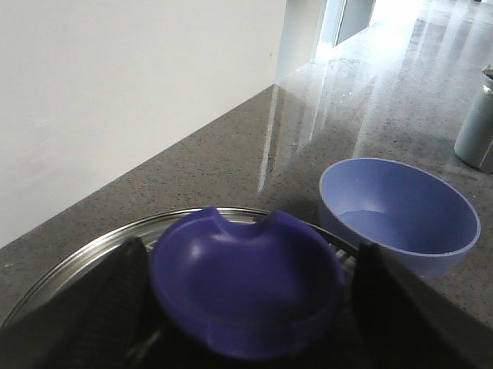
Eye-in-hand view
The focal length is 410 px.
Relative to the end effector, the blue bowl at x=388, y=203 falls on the right.
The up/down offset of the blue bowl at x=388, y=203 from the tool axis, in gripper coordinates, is 5.4 inches down.
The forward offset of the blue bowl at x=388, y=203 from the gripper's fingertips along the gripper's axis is 12.0 inches.
